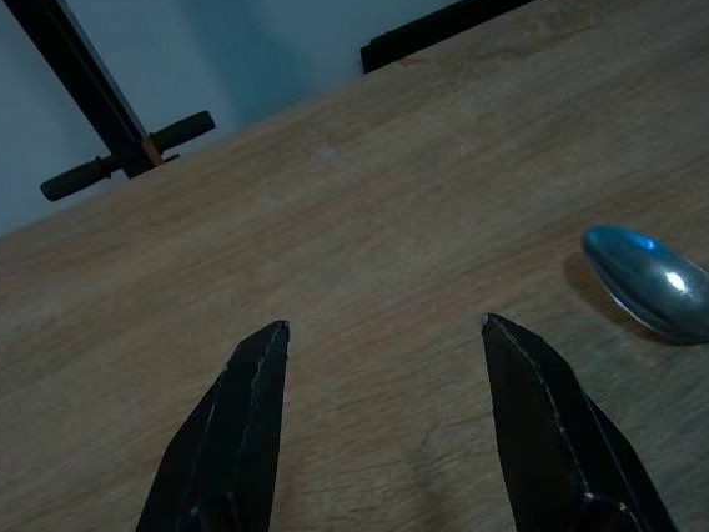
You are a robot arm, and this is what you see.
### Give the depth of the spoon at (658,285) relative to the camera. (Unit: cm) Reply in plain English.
About 21.2cm.

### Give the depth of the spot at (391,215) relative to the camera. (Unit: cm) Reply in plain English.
About 30.2cm.

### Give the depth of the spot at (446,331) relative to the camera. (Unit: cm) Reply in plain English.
About 24.0cm.

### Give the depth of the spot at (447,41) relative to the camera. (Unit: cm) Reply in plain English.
About 43.0cm.

